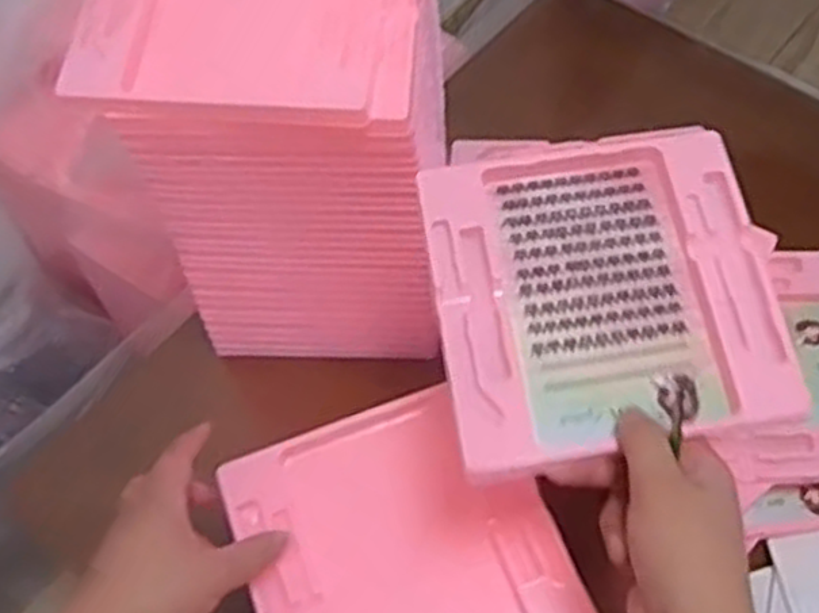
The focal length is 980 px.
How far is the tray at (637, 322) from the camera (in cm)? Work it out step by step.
Edge pixels: (436, 305), (776, 240)
Physical size ~ 19.9 cm
Size in pixels = sqrt((776 - 436)**2 + (305 - 240)**2) = 346 px
Depth = focal length * physical size / size in pixels = 980 * 19.9 / 346 = 56.4 cm
